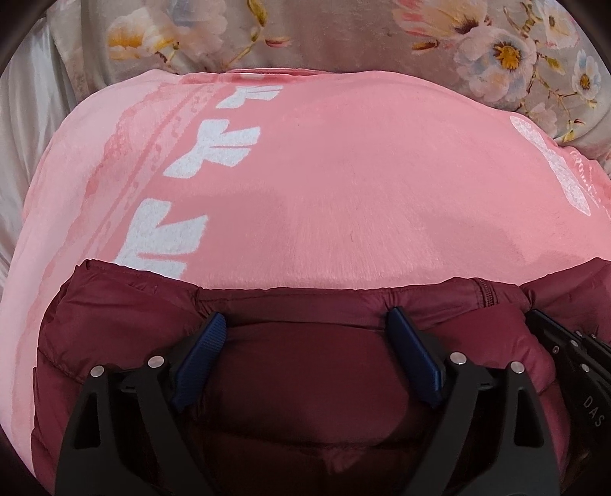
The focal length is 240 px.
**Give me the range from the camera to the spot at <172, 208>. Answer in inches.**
7.3

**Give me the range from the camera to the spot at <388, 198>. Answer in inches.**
7.3

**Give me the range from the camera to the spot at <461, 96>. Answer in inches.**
12.6

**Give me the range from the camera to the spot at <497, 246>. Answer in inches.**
6.0

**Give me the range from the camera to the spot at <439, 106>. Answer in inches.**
10.7

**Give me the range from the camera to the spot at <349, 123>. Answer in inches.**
9.9

